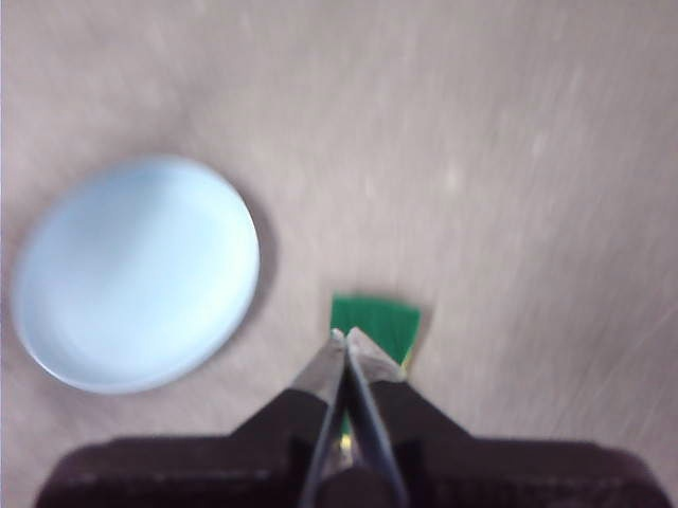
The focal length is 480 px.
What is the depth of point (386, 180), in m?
0.442
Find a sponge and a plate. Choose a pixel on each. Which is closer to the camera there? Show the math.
Sponge: pixel (375, 326), depth: about 34.5 cm
Plate: pixel (139, 274), depth: about 41.1 cm
Comparison: 34.5 < 41.1
Closer to the camera: sponge
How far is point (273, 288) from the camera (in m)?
0.404
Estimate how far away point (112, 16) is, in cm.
56.5
